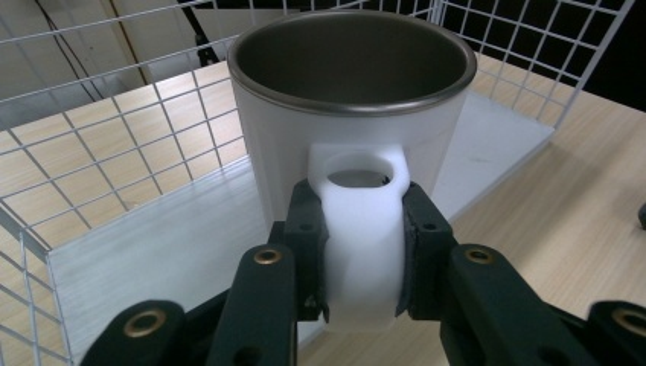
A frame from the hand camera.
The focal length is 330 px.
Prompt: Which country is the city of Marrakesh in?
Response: Marrakesh is in Morocco.

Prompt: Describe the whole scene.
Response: A dark gripper grasps the handle of a white mug with a metallic rim and a grey interior. Behind it are a white wire grid and a pale flat panel, all over a light wood-grain surface.

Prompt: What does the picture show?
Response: A black robotic gripper holds a white mug by its handle in front of a white wire rack on a light wooden surface.

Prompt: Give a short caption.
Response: Gripper holding a white mug

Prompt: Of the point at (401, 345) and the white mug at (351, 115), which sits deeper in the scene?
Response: the point at (401, 345)

